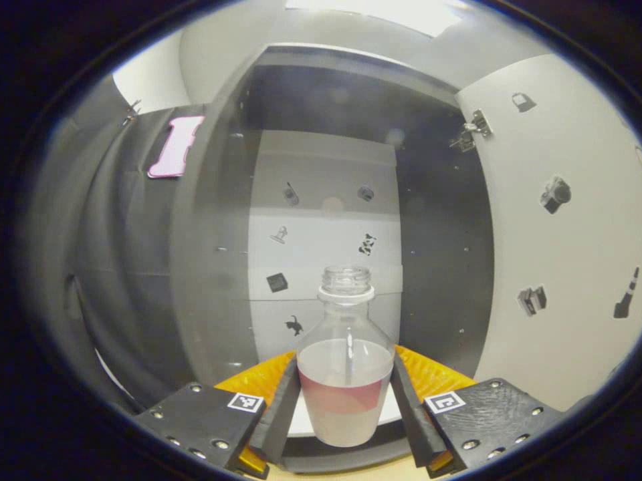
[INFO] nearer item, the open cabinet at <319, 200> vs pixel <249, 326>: Pixel <249, 326>.
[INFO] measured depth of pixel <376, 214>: 52.5 cm.
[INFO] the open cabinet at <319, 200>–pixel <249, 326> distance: 35.6 cm.
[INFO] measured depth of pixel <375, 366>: 9.2 cm.
